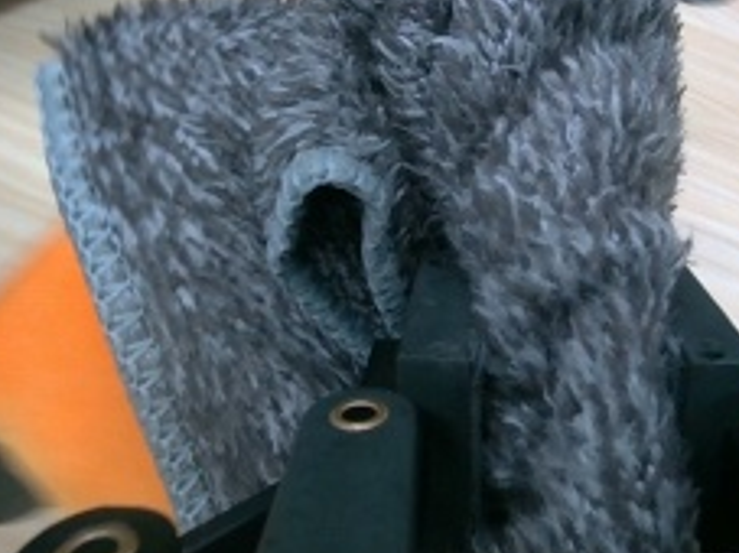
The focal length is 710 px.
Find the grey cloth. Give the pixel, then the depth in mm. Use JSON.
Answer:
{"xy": [515, 193], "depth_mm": 80}

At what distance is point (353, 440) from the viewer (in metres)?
0.07

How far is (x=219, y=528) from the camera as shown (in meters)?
0.07

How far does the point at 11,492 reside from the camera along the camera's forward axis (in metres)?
0.13

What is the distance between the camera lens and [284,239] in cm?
9.4

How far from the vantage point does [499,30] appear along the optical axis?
0.08 metres

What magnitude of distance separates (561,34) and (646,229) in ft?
0.09

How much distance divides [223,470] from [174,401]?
0.01m

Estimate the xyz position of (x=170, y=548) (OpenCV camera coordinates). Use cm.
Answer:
(-1.7, 2.3, 6.5)

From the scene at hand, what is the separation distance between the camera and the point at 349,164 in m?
0.09

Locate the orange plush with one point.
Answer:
(43, 356)

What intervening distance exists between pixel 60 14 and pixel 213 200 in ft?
0.83

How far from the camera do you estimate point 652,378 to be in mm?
72

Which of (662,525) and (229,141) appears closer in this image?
(662,525)

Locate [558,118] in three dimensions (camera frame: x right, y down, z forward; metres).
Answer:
(0.022, -0.019, 0.081)

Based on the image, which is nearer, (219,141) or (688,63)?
(219,141)

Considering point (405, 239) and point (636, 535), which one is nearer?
point (636, 535)

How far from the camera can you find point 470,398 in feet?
0.24

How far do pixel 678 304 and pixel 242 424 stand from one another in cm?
5.8
